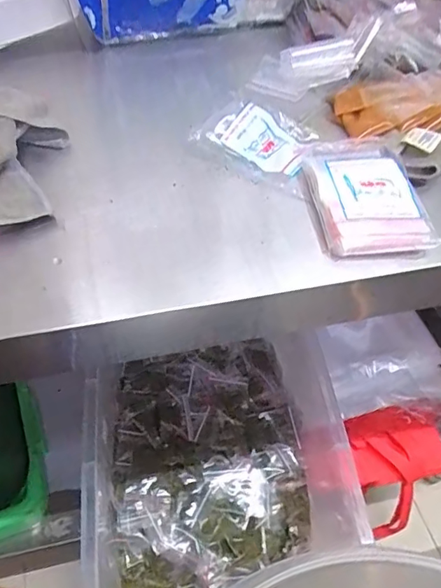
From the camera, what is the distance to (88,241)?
410mm

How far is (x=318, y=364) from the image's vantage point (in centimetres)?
87.4

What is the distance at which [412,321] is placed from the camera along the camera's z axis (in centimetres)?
99.1

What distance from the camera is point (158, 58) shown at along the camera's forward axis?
0.62 metres

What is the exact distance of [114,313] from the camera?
0.36 metres

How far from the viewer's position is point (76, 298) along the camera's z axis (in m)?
0.37

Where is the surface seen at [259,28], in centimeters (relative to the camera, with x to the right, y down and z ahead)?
(4.9, -34.4, 67.1)

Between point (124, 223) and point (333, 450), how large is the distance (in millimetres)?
557

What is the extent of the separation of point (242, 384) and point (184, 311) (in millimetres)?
519

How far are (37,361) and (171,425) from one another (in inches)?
18.12

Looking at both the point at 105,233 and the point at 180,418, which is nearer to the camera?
the point at 105,233

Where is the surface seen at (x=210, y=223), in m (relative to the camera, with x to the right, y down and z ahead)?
(-0.008, -0.059, 0.429)

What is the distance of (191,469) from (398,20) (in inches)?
25.27

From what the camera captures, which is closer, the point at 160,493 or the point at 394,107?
the point at 394,107

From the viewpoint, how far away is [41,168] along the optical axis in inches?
19.00

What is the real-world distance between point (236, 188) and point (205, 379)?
47.1 centimetres

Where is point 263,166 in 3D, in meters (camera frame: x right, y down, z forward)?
(0.039, -0.117, 0.473)

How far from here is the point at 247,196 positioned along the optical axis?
1.492ft

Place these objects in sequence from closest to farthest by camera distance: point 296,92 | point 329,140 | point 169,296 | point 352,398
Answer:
point 169,296 → point 329,140 → point 296,92 → point 352,398

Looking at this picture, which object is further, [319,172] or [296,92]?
[296,92]

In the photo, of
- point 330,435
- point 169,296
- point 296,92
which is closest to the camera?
point 169,296

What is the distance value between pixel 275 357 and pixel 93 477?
0.40 metres

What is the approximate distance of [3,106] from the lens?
45.8 centimetres
